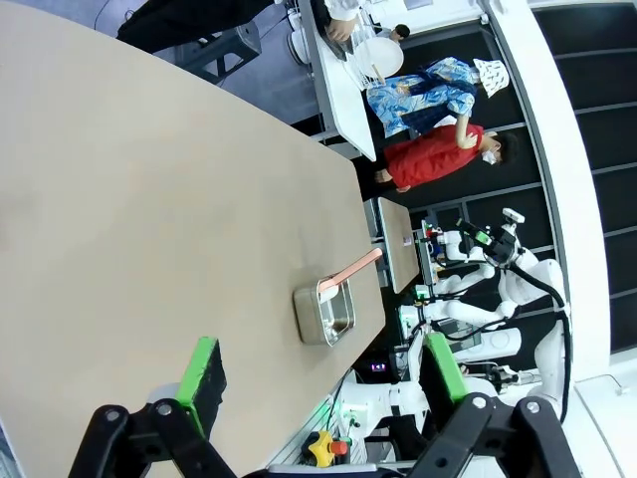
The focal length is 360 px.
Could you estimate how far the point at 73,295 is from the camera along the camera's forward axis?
0.893ft

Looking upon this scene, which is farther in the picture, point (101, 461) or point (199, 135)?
point (199, 135)

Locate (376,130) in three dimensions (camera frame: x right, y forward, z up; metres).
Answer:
(0.366, 2.132, 0.698)

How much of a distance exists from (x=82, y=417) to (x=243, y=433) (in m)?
0.25

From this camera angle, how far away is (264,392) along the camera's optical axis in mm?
513

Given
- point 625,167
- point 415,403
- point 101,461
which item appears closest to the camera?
point 101,461

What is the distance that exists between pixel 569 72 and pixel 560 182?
132.7 cm

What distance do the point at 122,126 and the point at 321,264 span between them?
549 millimetres

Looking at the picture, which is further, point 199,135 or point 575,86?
point 575,86

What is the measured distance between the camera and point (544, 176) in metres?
3.42

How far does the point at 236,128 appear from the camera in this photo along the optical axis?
22.97 inches

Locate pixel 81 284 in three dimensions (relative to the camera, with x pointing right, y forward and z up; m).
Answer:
(-0.217, 0.282, -0.037)

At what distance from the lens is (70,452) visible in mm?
222

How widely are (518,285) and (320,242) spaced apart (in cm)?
58.4

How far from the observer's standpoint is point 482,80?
1.70 m

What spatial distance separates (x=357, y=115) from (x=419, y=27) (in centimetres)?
333.4

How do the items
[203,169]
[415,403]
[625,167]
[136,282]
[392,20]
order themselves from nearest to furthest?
[136,282] → [203,169] → [415,403] → [625,167] → [392,20]

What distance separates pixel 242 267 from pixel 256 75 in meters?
2.30

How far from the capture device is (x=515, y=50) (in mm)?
3303

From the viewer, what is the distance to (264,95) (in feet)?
8.20

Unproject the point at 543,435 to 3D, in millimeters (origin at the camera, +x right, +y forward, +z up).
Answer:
(76, 92, -64)

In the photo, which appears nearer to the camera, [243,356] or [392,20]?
[243,356]

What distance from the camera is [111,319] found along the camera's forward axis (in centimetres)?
30.7
